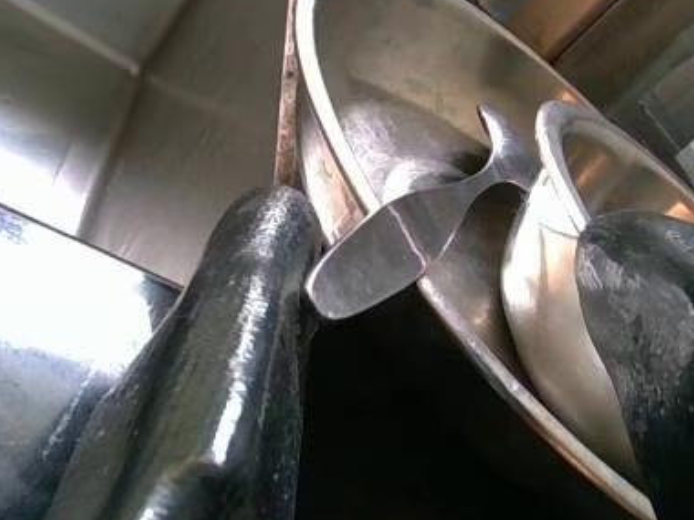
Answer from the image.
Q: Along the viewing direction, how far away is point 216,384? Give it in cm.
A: That's 6.2 centimeters.
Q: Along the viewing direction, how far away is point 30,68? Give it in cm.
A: That's 49.6 centimeters.
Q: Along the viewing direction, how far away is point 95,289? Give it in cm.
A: That's 9.9 centimeters.
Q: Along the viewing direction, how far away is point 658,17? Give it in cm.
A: That's 33.9 centimeters.
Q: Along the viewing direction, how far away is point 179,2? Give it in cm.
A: That's 51.2 centimeters.
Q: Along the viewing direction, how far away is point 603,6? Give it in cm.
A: That's 33.8 centimeters.
